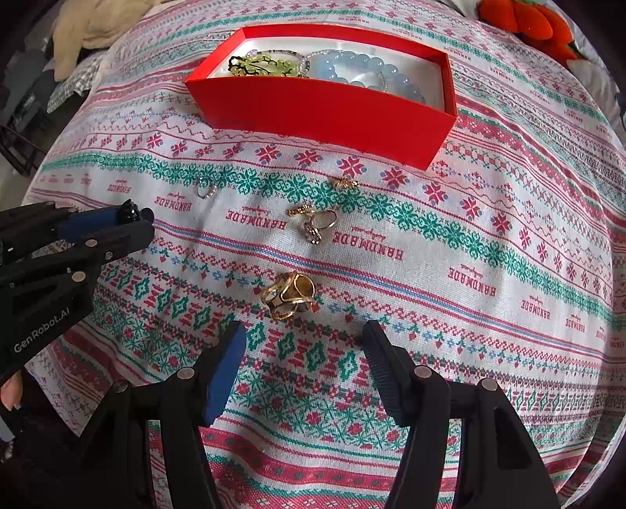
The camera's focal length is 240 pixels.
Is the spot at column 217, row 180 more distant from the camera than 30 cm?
nope
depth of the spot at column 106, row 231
From where the picture was taken, the spot at column 106, row 231 is about 9.6 cm away.
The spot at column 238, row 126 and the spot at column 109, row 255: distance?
The distance separating the spot at column 238, row 126 and the spot at column 109, row 255 is roughly 13.5 cm.
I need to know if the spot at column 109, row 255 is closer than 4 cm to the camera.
nope
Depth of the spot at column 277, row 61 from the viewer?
The spot at column 277, row 61 is at a depth of 13.7 cm.
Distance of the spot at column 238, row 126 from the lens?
The range from the camera to the spot at column 238, row 126 is 16.4 cm.
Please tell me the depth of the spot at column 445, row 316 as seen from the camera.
In camera coordinates, the spot at column 445, row 316 has a depth of 12.1 cm.
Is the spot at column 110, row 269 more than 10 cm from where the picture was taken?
yep
